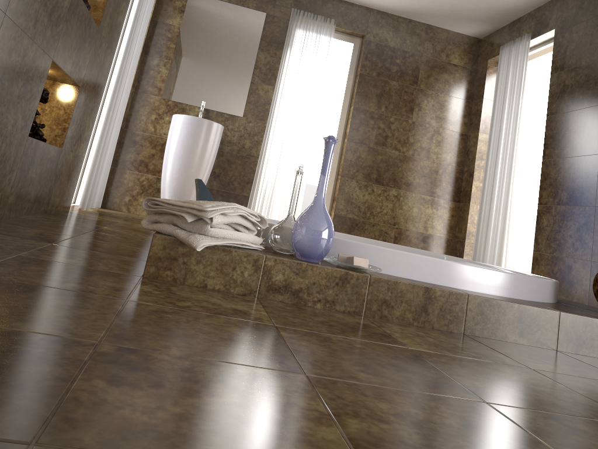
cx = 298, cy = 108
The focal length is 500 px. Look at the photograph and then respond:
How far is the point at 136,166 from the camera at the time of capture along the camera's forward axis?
14.9 feet

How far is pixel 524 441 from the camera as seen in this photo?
2.41 ft

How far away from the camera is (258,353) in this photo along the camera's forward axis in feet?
2.97

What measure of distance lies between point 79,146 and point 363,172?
273 centimetres

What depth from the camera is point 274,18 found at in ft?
16.5

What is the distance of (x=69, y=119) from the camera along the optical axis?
2797 millimetres

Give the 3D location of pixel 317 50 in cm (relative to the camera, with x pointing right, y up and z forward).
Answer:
(18, 58, 503)

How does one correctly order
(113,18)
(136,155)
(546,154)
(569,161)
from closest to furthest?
(113,18), (569,161), (546,154), (136,155)

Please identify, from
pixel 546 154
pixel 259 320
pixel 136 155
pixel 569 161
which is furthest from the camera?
pixel 136 155

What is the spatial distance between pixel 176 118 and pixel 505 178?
9.51 feet

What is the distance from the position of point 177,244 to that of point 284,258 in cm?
32

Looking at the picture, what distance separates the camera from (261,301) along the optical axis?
1.43m

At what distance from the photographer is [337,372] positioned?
89 cm

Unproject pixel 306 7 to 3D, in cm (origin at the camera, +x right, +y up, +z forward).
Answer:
(8, 102, 513)

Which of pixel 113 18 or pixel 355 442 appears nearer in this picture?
pixel 355 442

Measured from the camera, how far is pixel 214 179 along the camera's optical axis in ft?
15.3

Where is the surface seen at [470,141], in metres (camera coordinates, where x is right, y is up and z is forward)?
(1.76, -0.34, 5.16)

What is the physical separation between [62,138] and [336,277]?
6.25ft

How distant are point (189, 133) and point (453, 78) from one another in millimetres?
2817

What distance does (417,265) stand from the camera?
173 cm

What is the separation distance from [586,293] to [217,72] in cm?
343

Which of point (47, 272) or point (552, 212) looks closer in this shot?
point (47, 272)

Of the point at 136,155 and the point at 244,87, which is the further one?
the point at 244,87
